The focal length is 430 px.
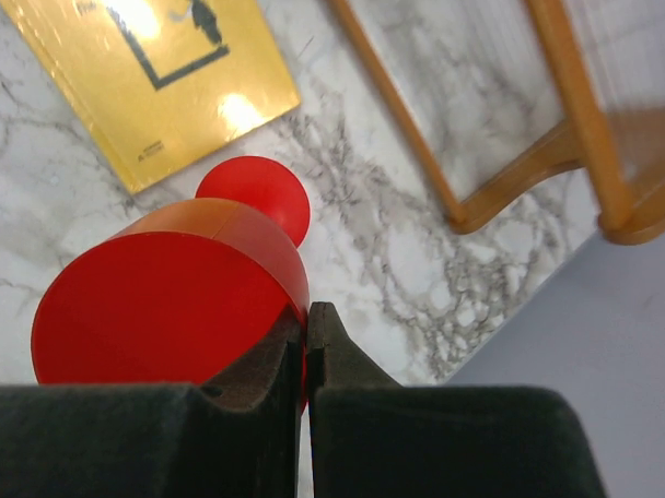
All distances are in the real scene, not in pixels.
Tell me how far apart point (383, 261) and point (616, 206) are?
197 mm

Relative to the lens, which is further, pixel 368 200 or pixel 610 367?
pixel 610 367

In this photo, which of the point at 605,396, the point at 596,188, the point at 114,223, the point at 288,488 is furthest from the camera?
the point at 605,396

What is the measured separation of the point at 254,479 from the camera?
0.052m

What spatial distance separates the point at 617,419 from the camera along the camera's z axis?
1.276ft

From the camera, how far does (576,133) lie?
25.4 centimetres

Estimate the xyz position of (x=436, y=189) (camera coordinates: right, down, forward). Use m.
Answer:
(0.094, -0.054, 0.389)

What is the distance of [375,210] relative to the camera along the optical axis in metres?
0.398

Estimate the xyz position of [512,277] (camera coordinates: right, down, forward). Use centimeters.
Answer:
(19.7, 3.2, 47.2)

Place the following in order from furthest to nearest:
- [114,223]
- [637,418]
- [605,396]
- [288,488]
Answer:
[605,396] → [637,418] → [114,223] → [288,488]

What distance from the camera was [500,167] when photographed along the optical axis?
42.8cm

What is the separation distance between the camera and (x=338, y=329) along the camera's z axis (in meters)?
0.113

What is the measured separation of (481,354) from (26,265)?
46.3 centimetres

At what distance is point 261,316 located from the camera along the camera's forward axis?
16.0 centimetres

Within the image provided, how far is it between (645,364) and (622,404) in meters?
0.047

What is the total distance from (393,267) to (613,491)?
0.861 feet

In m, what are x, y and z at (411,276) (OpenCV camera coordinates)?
(0.079, 0.028, 0.430)

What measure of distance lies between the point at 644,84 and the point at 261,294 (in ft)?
1.634

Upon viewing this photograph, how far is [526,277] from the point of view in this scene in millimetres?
479

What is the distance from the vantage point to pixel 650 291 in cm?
45.5

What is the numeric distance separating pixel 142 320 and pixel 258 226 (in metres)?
0.054

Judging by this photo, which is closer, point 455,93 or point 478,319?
point 455,93
